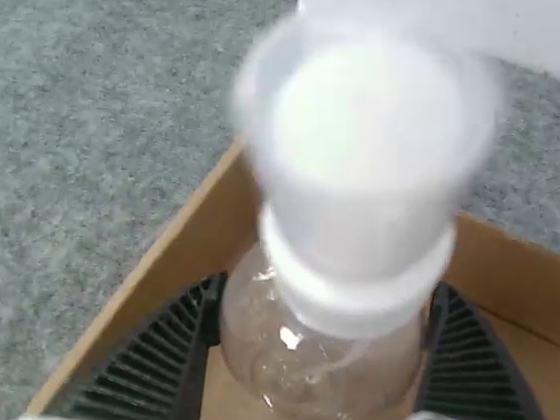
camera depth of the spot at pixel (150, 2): 10 in
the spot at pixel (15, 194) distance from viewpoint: 8 in
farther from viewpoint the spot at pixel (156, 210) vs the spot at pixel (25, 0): the spot at pixel (25, 0)
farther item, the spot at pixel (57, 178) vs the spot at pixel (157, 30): the spot at pixel (157, 30)
